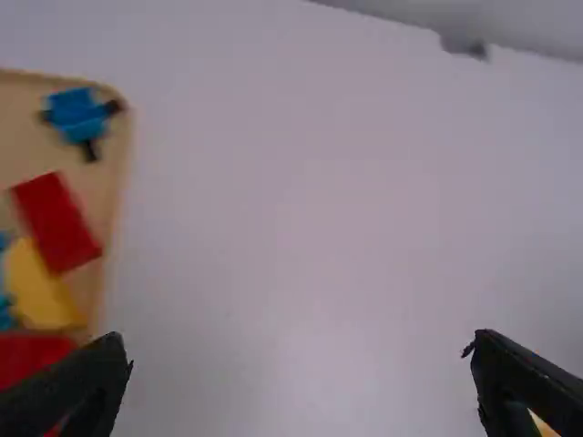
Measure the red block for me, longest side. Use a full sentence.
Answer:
Physically, the red block is about 67 millimeters in length.
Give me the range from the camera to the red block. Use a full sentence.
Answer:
The distance from the camera to the red block comes out to 240 millimeters.
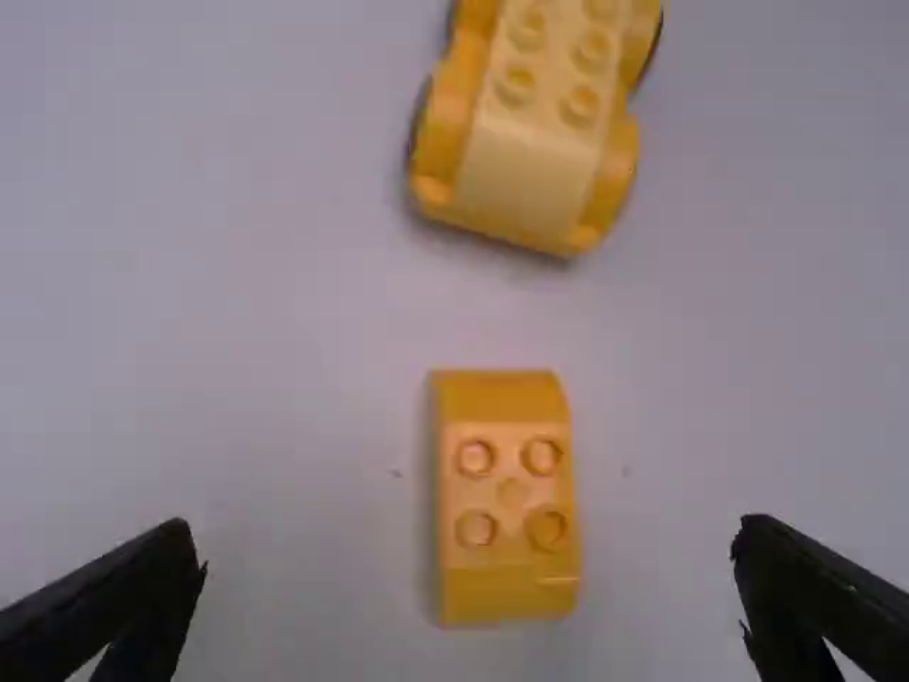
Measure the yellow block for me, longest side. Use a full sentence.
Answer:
Physically, the yellow block is about 59 millimeters in length.
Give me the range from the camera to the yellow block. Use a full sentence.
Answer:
The distance from the camera to the yellow block comes out to 128 millimeters.
